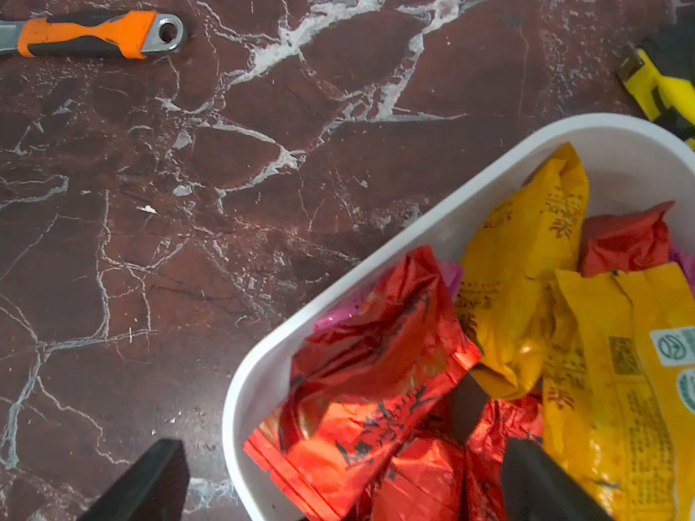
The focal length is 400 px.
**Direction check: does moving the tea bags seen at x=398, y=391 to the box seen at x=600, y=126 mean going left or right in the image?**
right

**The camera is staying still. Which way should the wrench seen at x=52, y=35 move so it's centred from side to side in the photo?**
right

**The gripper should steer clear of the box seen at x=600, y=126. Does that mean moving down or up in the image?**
down

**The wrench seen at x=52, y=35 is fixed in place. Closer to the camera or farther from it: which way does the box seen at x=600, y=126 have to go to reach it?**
farther

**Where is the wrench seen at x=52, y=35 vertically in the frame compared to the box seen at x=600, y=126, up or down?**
up

